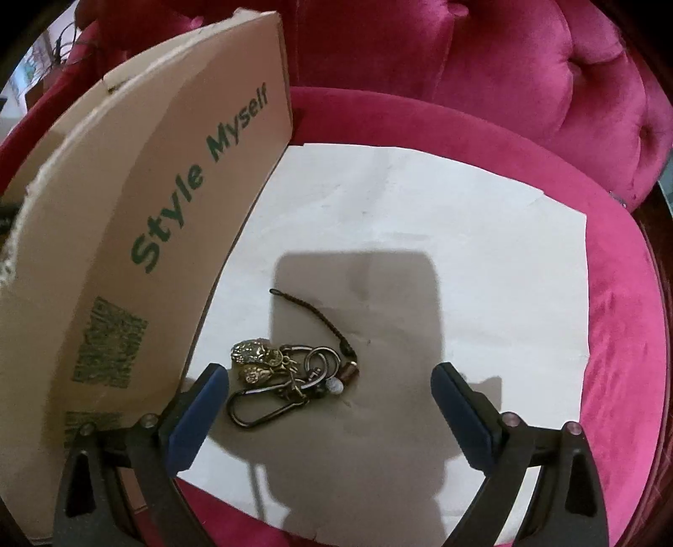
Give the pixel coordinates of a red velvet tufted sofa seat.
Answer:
(622, 336)

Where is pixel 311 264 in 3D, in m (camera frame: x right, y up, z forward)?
(-0.011, 0.015, 0.146)

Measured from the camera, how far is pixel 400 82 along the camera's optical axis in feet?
0.77

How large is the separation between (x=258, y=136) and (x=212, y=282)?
94 millimetres

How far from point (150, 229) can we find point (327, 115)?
20.8 cm

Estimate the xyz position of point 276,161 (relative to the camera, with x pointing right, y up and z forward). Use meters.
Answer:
(-0.041, 0.096, 0.173)

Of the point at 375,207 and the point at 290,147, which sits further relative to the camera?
the point at 290,147

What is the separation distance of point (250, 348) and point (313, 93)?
0.938 feet

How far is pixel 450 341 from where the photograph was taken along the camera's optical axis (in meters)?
0.13

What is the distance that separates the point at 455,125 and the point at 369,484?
12.34 inches

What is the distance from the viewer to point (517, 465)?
4.3cm

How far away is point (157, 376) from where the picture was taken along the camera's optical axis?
3.88 inches

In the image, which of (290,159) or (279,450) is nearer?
(279,450)

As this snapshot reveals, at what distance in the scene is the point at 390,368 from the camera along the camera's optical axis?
0.405ft

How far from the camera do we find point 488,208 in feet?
0.47

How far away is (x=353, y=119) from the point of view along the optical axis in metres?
0.21

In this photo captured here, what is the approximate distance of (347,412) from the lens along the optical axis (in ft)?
0.38

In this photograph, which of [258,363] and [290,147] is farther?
[290,147]
